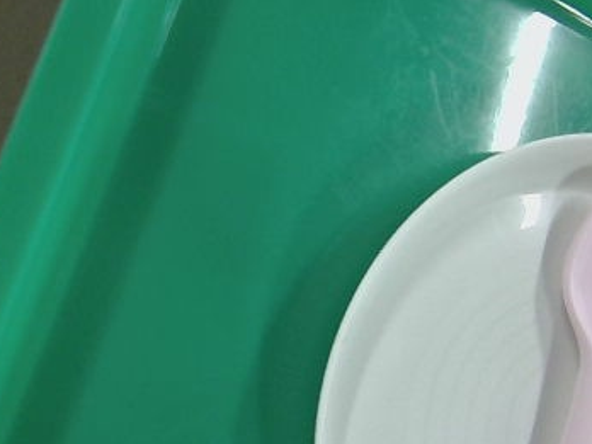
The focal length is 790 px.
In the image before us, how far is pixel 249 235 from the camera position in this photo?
0.727 feet

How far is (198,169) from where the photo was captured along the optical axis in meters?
0.22

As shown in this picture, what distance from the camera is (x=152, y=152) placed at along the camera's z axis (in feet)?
0.70

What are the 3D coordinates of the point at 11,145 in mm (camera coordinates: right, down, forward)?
(-64, -17, 179)

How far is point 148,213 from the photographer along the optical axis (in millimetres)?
213

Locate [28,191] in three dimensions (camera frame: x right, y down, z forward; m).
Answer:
(-0.061, -0.007, 0.179)

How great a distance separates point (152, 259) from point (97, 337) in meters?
0.03

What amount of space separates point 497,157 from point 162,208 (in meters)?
0.10

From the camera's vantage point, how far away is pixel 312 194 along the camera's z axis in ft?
0.75

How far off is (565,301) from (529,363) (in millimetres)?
22

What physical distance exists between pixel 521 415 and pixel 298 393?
70mm

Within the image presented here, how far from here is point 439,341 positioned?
0.761 feet

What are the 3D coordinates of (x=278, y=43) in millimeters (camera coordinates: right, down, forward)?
(-5, -51, 226)

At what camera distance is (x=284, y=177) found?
22.5 centimetres

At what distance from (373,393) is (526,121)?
9.8 cm

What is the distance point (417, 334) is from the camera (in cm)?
23.0

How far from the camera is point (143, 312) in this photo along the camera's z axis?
0.21m
